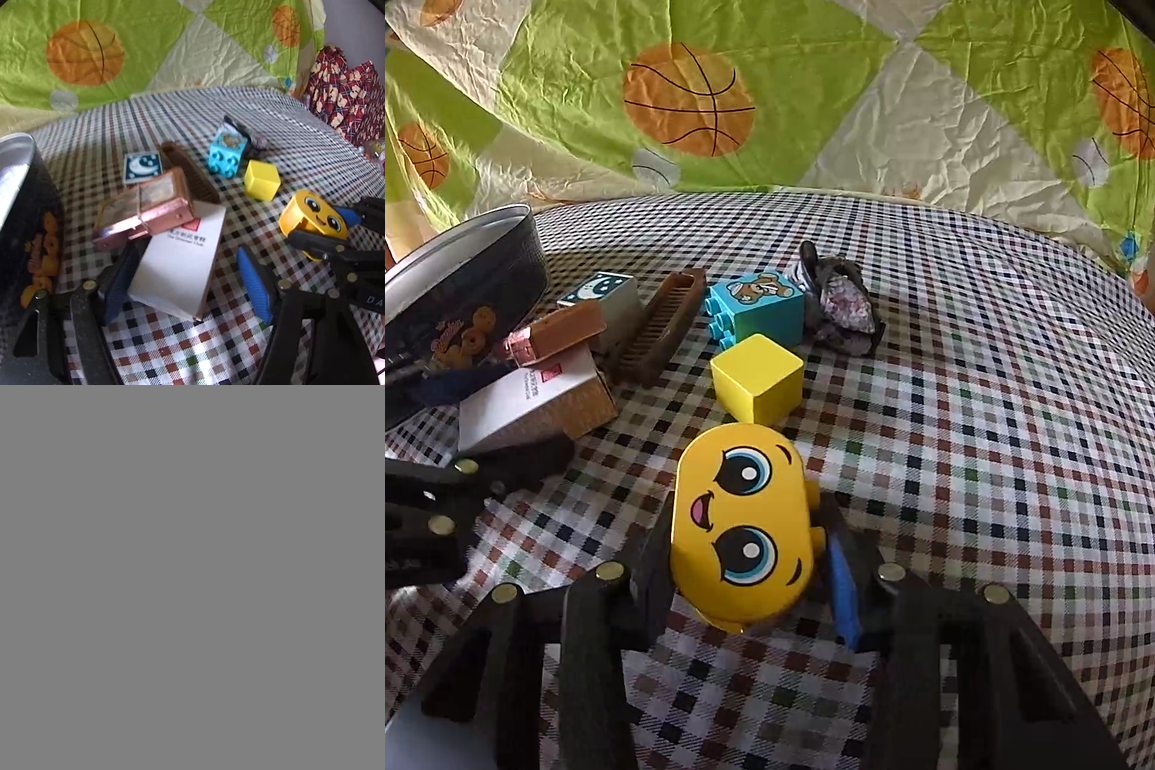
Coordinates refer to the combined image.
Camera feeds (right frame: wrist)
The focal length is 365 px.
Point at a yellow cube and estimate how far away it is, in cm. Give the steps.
Pixel: (757, 377)
Edge pixels: (726, 349), (791, 411)
Size in the image = sqrt((791 - 726)**2 + (411 - 349)**2) = 90 px
True size ~ 3.8 cm
Distance from the camera = focal length * true size / size in the image = 365 * 3.8 / 90 = 15.4 cm
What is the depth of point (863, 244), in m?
0.28
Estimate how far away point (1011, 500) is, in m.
0.12
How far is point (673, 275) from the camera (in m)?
0.22
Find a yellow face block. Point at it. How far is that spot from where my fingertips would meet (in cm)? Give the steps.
Where the fingertips would meet: at (750, 508), depth ~ 12.9 cm
Yellow face block: at (741, 528), depth ~ 9.3 cm
Forward = object depth - fingertip depth = 9.3 - 12.9 = -3.6 cm
Right of the fingertips ~ -0.3 cm
Down from the fingertips ~ -0.5 cm
Distance = sqrt(forward**2 + right**2 + down**2) = sqrt((-3.6)**2 + (-0.3)**2 + (-0.5)**2) = 3.6 cm
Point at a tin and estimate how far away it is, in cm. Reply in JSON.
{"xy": [442, 314], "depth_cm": 16.1}
